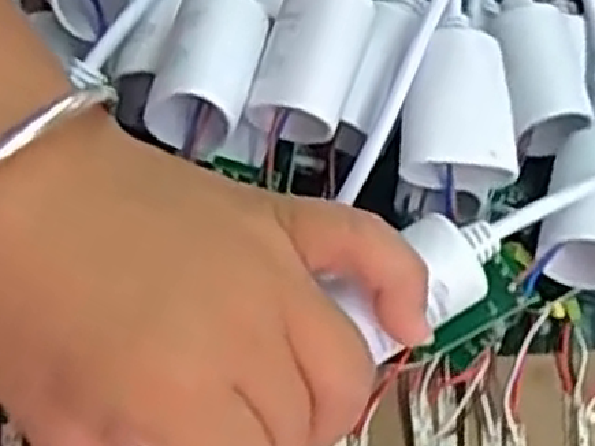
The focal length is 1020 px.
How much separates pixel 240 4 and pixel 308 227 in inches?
3.04

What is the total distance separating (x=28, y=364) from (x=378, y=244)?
0.293 feet

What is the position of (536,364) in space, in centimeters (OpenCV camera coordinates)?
(7.8, 4.6, 32.9)

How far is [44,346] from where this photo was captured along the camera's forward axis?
0.236 metres

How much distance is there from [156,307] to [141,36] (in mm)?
117

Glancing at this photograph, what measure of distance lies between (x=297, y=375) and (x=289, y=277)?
0.024 m

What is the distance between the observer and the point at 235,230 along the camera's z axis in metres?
0.254

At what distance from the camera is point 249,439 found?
0.787ft

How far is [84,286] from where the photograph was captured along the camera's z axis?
0.230m

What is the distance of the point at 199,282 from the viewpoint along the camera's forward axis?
0.770 feet

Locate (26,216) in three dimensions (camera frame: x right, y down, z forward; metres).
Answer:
(-0.062, -0.001, 0.236)

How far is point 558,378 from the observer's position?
1.066 feet

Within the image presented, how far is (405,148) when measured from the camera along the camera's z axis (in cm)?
28.9

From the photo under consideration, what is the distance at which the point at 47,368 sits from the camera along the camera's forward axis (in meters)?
0.238

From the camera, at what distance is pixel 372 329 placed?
0.267m

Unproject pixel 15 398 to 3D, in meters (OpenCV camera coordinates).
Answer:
(-0.068, 0.042, 0.247)

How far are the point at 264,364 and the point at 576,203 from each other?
0.106 metres
